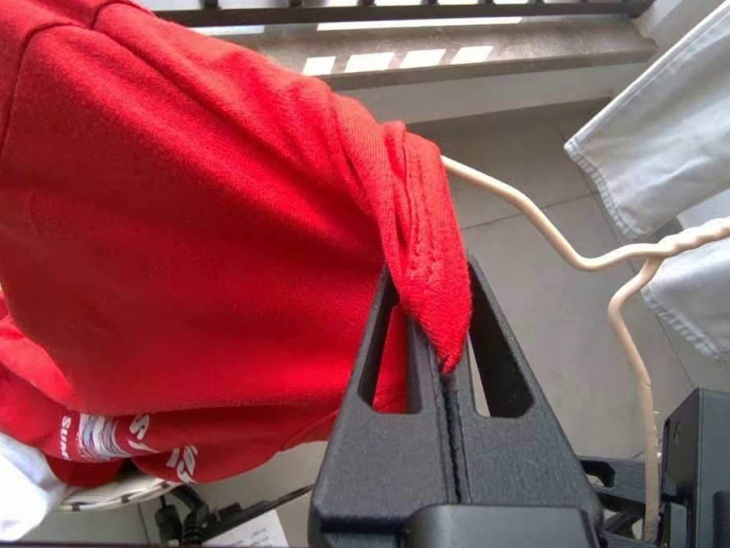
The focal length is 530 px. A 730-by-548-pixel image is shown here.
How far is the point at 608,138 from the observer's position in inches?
30.47

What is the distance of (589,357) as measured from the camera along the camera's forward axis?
1190 mm

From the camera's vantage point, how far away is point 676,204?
719 millimetres

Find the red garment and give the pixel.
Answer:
(186, 224)

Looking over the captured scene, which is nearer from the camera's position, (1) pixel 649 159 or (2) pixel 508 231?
(1) pixel 649 159

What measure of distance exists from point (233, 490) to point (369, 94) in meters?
0.721

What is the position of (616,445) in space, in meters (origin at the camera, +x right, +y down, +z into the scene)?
(0.557, 0.379, 1.135)

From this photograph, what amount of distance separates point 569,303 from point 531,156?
394 mm

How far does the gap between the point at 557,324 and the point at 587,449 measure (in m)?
0.277

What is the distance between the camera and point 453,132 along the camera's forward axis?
1.253 metres

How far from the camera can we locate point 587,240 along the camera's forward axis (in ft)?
4.294

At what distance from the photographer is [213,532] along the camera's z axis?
606mm

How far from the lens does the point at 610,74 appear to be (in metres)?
1.281

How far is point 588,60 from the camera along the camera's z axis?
114.3 cm

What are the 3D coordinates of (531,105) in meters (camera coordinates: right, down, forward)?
(0.415, -0.417, 1.297)

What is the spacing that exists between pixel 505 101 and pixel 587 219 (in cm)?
37.2

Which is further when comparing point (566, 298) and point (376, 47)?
point (566, 298)

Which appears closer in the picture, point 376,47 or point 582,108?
point 376,47
